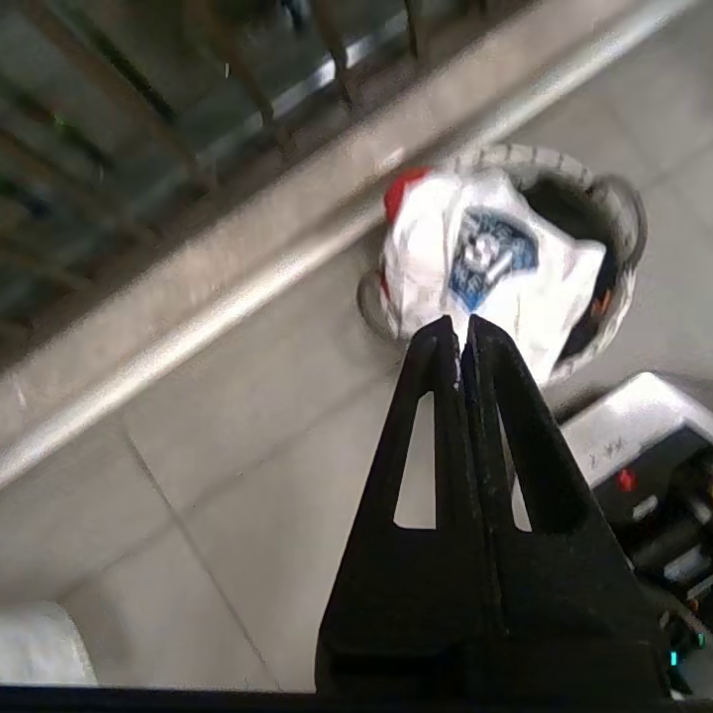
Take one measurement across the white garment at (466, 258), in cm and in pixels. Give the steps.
True size ≈ 30.4 cm
Opposite edges: (390, 232), (589, 300)
Size in the image = sqrt((589 - 390)^2 + (300 - 232)^2) = 210 px
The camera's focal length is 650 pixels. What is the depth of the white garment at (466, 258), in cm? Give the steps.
Depth = focal length * true size / size in the image = 650 * 30.4 / 210 = 94.1 cm
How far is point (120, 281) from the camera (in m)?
1.115
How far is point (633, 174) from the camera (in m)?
1.269
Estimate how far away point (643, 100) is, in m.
1.271
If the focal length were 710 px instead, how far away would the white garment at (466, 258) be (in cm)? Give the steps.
Depth = focal length * true size / size in the image = 710 * 30.4 / 210 = 102.8 cm
